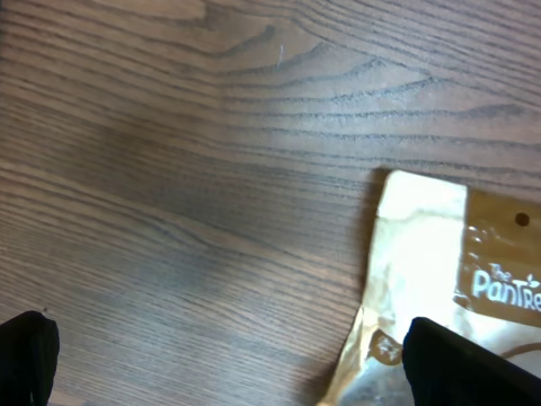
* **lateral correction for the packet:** Right.
